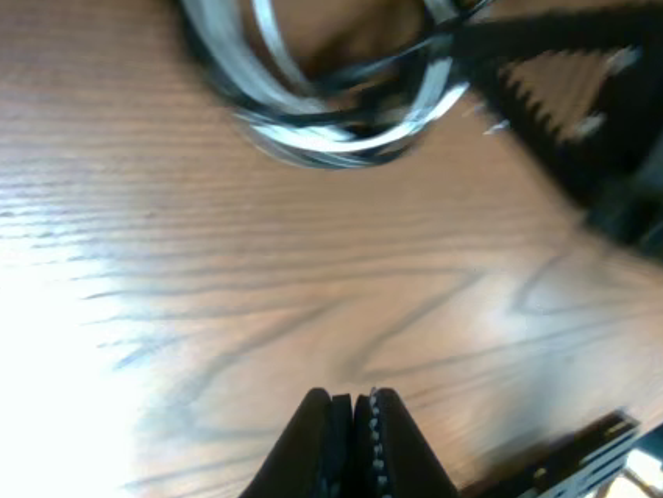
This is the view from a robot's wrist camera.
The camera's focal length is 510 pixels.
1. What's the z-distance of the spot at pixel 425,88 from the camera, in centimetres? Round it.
It's about 23 centimetres away.
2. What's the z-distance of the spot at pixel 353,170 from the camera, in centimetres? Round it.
I'd say 24 centimetres.
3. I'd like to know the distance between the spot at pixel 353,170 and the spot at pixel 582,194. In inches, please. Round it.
Roughly 5 inches.
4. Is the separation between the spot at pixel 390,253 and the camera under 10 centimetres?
no
